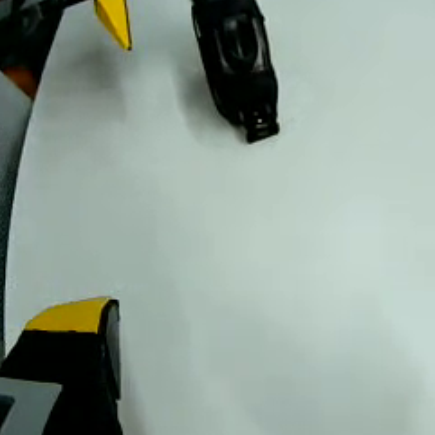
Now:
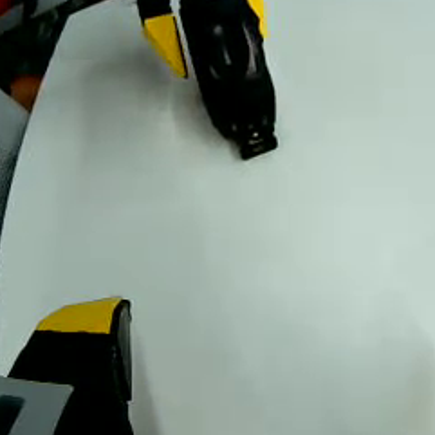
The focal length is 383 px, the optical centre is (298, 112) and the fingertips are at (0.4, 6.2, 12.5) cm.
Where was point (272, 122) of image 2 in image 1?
[274, 110]
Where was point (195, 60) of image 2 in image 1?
[204, 52]
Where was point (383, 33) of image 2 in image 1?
[373, 36]
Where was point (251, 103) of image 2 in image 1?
[255, 92]
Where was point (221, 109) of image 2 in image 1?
[226, 97]
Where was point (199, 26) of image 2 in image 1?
[210, 22]
